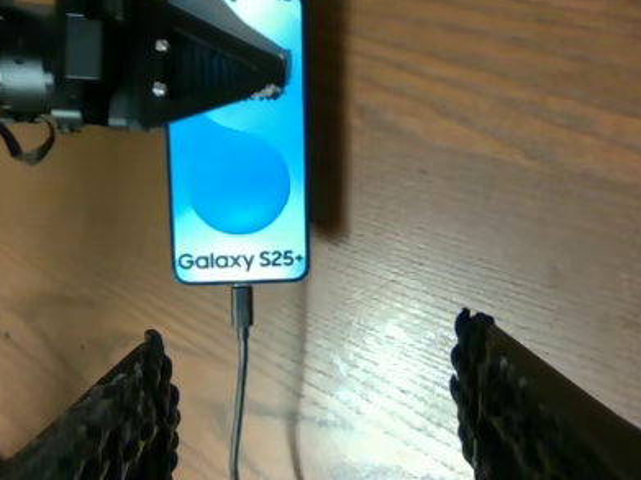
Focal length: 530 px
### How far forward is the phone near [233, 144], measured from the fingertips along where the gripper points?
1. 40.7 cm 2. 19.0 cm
2

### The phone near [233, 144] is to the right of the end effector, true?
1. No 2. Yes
1

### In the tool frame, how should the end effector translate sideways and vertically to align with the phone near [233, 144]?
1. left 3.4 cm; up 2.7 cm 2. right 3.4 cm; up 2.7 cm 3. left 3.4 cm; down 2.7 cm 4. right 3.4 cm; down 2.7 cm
3

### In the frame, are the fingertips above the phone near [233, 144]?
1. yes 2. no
2

